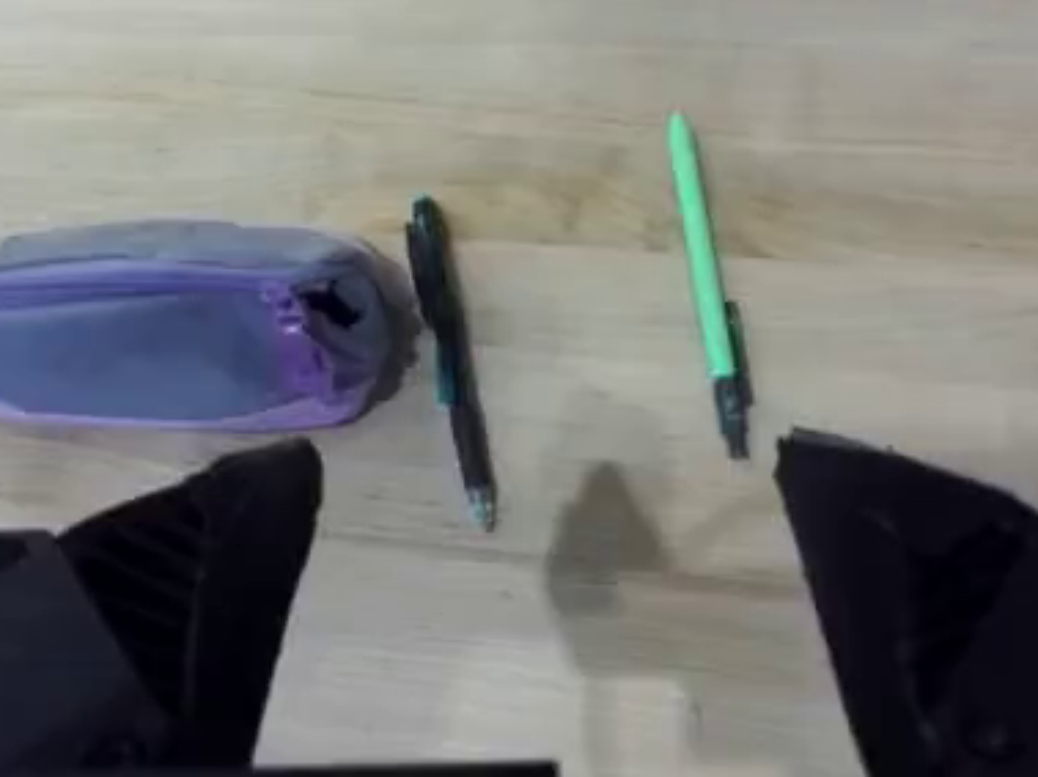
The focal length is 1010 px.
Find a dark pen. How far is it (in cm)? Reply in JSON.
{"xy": [451, 399], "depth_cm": 42.1}
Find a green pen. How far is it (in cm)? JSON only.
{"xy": [704, 278], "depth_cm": 40.7}
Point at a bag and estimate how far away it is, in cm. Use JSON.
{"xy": [122, 322], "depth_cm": 36.5}
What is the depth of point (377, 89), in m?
0.454
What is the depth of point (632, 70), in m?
0.433
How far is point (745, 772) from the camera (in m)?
0.386
